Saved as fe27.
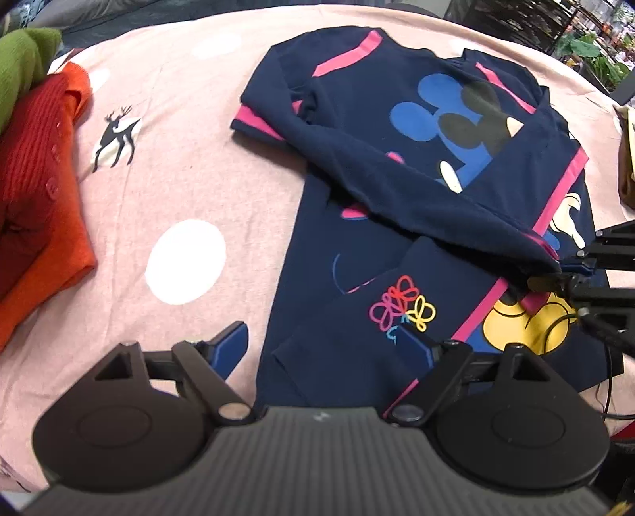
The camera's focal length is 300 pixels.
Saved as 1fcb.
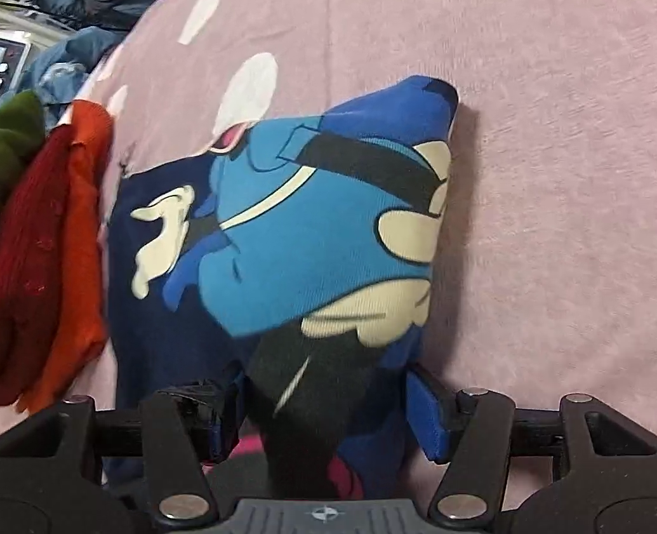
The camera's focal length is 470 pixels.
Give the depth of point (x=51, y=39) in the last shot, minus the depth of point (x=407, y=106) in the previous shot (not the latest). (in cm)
72.7 centimetres

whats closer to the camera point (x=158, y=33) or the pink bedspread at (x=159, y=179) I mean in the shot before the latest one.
The pink bedspread at (x=159, y=179)

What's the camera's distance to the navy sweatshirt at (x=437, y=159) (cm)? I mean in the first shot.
25.9 centimetres

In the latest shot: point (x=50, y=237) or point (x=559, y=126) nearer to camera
Point (x=559, y=126)

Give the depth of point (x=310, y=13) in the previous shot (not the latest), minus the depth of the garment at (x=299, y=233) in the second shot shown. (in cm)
20.6 centimetres

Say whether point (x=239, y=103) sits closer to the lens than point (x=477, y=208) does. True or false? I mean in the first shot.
False

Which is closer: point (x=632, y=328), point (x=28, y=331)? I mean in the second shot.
Point (x=632, y=328)

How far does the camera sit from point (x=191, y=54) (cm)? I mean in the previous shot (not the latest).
29.3 centimetres

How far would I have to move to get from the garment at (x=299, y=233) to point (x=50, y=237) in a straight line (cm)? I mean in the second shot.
37.2 centimetres

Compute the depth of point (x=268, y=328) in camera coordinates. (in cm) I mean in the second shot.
12.9 centimetres

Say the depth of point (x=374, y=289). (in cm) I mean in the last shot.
12.4 centimetres

